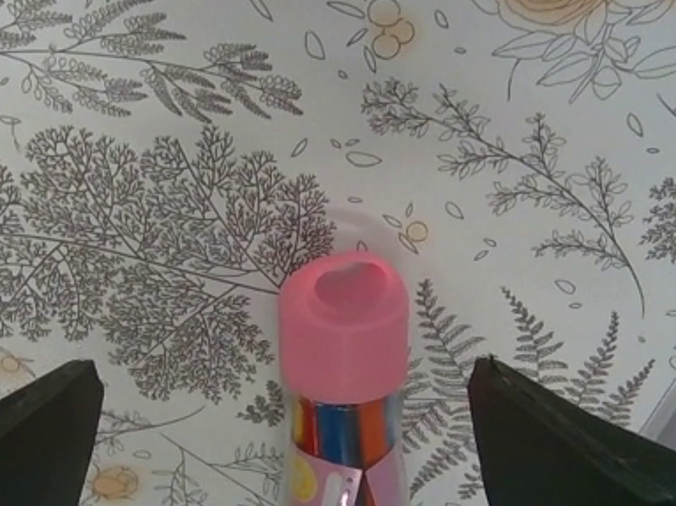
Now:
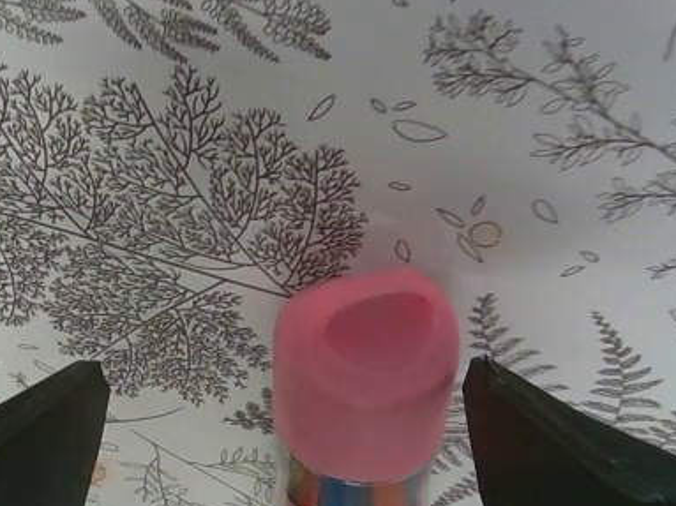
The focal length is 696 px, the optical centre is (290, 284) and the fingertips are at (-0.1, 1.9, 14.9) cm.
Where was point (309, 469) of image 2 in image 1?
[309, 401]
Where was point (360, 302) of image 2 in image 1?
[337, 273]
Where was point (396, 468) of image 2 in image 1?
[375, 394]
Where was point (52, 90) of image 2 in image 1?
[121, 148]
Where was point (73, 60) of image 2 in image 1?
[136, 126]
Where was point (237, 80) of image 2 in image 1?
[244, 132]
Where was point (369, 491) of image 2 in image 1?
[356, 416]
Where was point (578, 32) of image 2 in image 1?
[452, 87]
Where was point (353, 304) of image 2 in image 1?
[332, 274]
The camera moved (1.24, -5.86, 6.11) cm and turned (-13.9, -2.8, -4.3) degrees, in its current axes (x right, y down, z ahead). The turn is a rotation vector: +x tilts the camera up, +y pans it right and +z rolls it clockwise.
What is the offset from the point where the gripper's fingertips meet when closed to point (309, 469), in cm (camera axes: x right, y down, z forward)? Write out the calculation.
Match in image 1: (309, 401)
Lens distortion: small
Corrected for the turn = (309, 401) rotated by (13.9, 2.8, 4.3) degrees = (340, 234)
Disparity in y = 234 − 469 = -235 px
Pixels from centre = 234 − 284 = -50 px
Depth = (focal length × move down − pixels from centre × move ahead) / disparity = (696 × (-5.86) − (-50) × 6.11) / (-235) = (-4078.56 − (-305.5)) / (-235) = -3773.06 / (-235) = 16.1 cm
Right of the camera = (x − centre x) × depth / focal length = (309 − 290) × 16.1 / 696 = 0.4 cm
Down from the camera = (y − centre y) × depth / focal length = (469 − 284) × 16.1 / 696 = 4.3 cm
Offset = (right, down, depth) − fingertips = (0.4, 4.3, 16.1) − (-0.1, 1.9, 14.9) = (0.5, 2.4, 1.2) cm
Is that point where the fingertips would close? no
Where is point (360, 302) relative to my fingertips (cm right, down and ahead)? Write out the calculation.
Match in image 1: (337, 273)
Lens distortion: small
Corrected for the turn = (337, 273) rotated by (13.9, 2.8, 4.3) degrees = (381, 105)
Disparity in y = 105 − 302 = -197 px
Pixels from centre = 105 − 284 = -179 px
Depth = (focal length × move down − pixels from centre × move ahead) / disparity = (696 × (-5.86) − (-179) × 6.11) / (-197) = (-4078.56 − (-1093.69)) / (-197) = -2984.87 / (-197) = 15.2 cm
Right of the camera = (x − centre x) × depth / focal length = (360 − 290) × 15.2 / 696 = 1.5 cm
Down from the camera = (y − centre y) × depth / focal length = (302 − 284) × 15.2 / 696 = 0.4 cm
Offset = (right, down, depth) − fingertips = (1.5, 0.4, 15.2) − (-0.1, 1.9, 14.9) = (1.6, -1.5, 0.3) cm
Is that point where the fingertips would close? maybe
